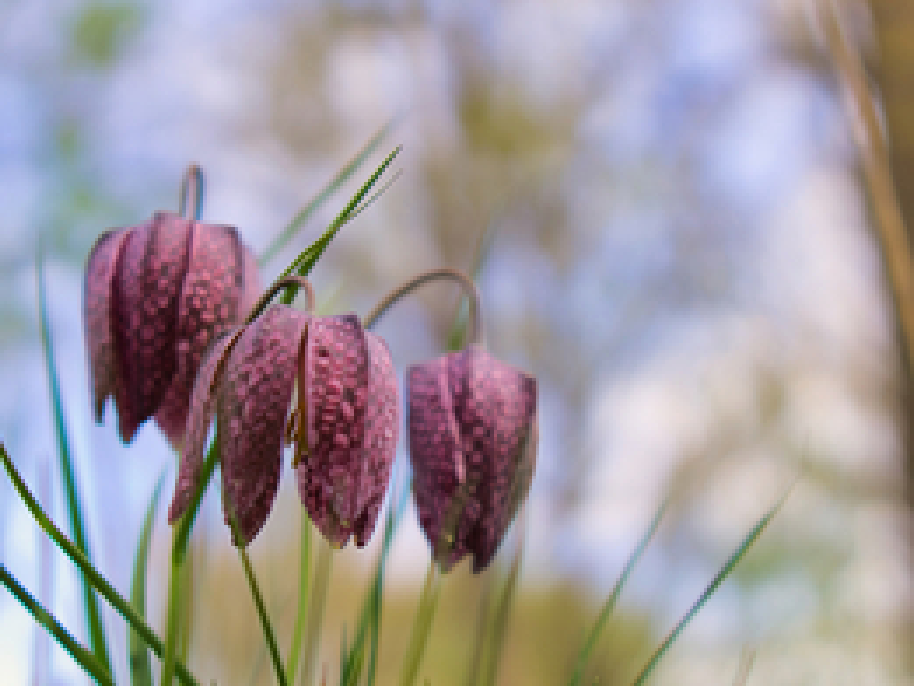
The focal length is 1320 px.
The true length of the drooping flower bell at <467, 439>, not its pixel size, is 53 mm.
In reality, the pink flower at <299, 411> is 33 mm wide.
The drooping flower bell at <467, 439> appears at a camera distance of 235 mm.
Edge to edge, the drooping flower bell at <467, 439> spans 23 mm.
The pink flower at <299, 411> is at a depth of 206 mm.
